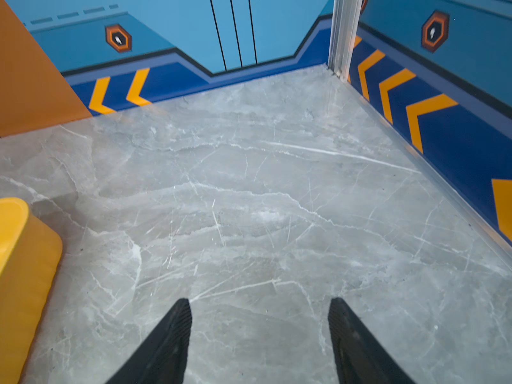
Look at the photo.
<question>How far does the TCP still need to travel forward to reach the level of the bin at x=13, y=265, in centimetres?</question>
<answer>Something like 8.6 cm.</answer>
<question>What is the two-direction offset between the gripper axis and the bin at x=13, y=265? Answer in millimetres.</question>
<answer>Move 229 mm left and 62 mm down.</answer>
